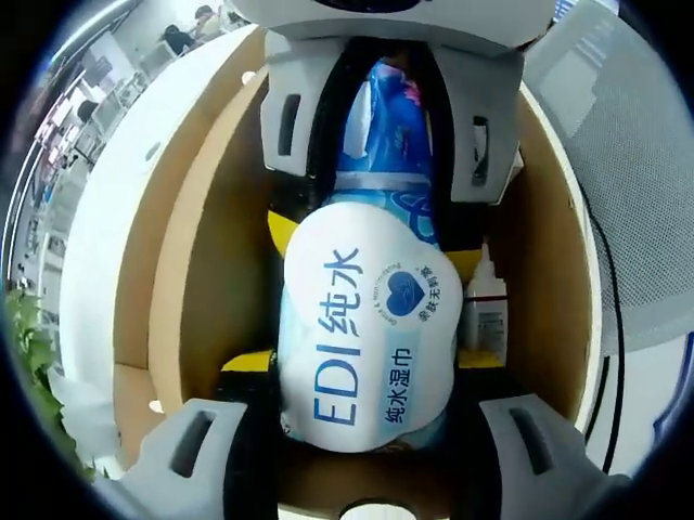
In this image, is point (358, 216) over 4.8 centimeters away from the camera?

Yes

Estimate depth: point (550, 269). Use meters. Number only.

0.080

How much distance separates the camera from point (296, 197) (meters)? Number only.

0.098

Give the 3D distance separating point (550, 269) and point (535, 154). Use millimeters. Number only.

61

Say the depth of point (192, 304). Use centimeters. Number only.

7.0

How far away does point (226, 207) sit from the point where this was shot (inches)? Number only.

3.5

